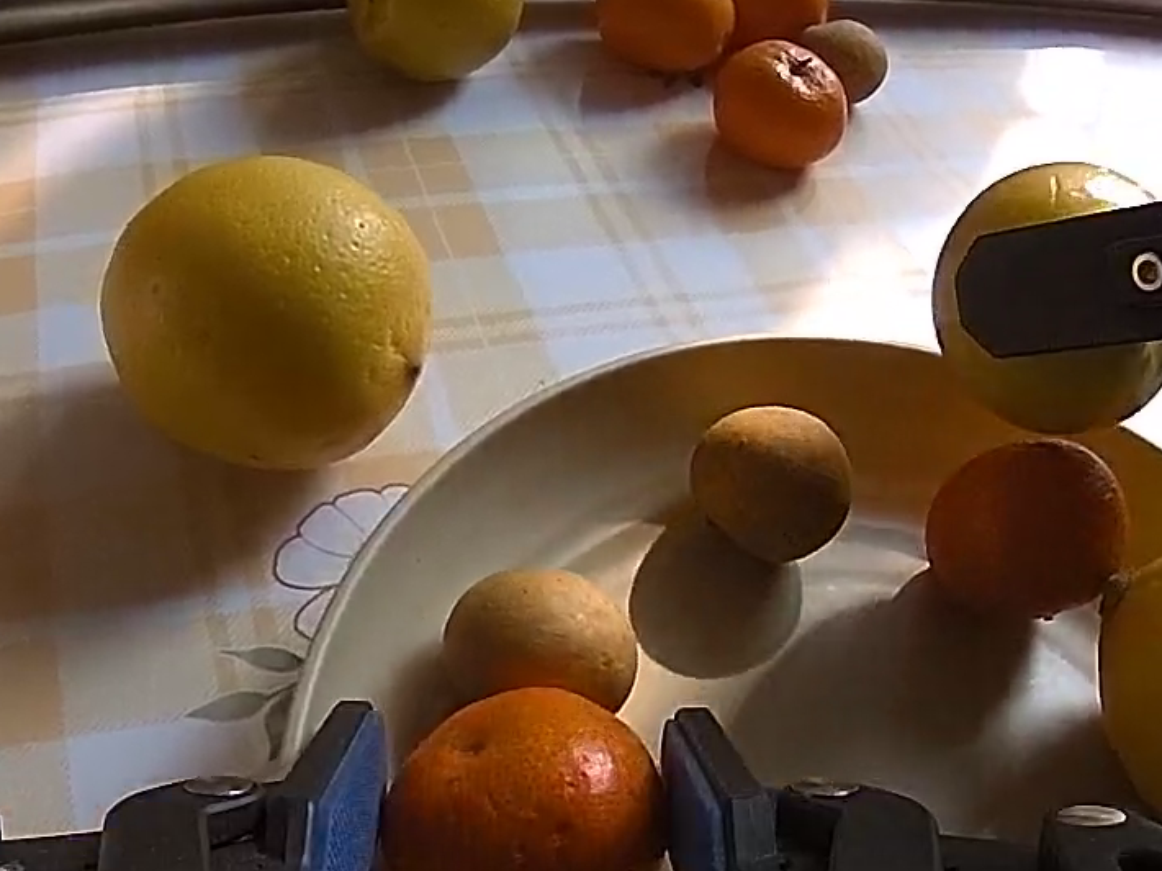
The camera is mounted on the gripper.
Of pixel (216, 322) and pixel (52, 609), pixel (216, 322) is higher.
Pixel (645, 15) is 0.8 inches above the work surface.
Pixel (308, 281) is 1.8 inches above the work surface.
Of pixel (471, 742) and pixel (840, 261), pixel (840, 261) is lower.
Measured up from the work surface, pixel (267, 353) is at 1.5 inches.
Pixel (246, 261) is 1.9 inches above the work surface.
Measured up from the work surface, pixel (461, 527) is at 0.8 inches.
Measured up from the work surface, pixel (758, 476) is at 1.1 inches.
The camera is 6.9 inches above the work surface.
